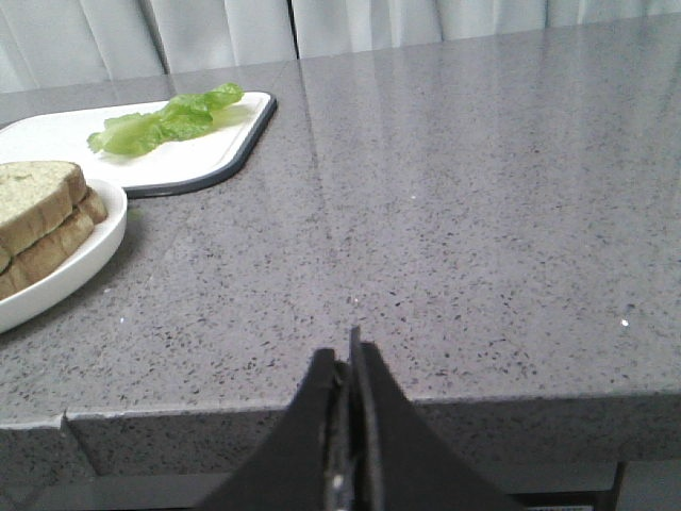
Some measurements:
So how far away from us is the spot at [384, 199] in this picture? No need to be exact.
34 cm.
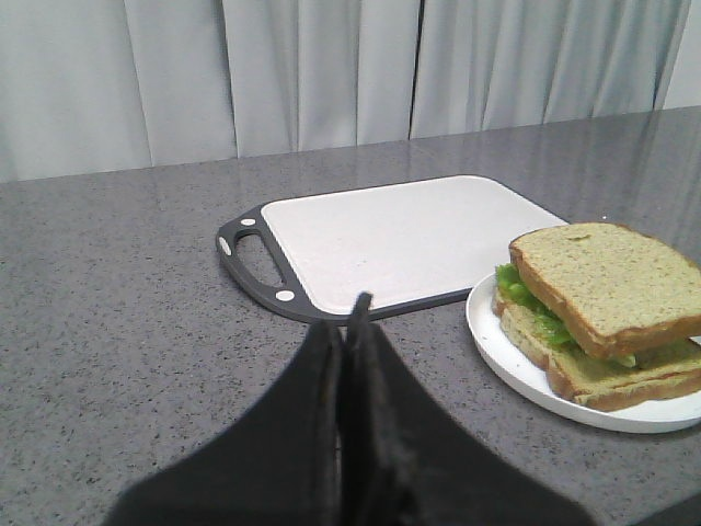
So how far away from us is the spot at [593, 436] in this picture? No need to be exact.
33 cm.
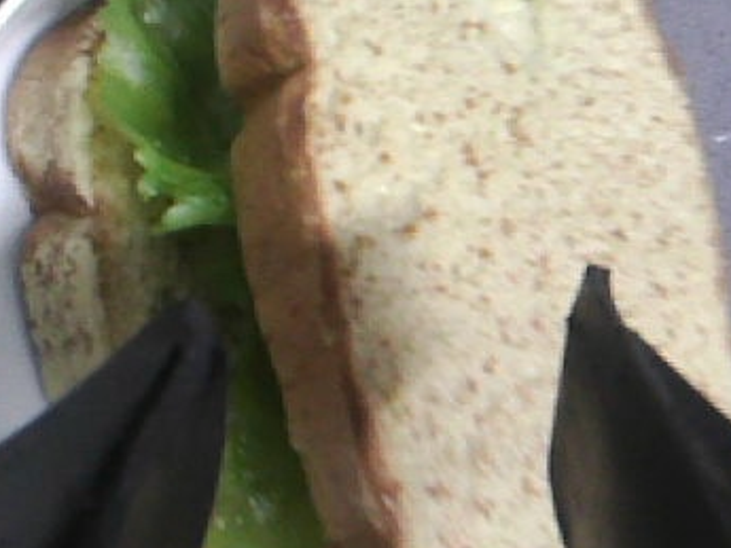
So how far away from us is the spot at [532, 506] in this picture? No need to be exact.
17 cm.
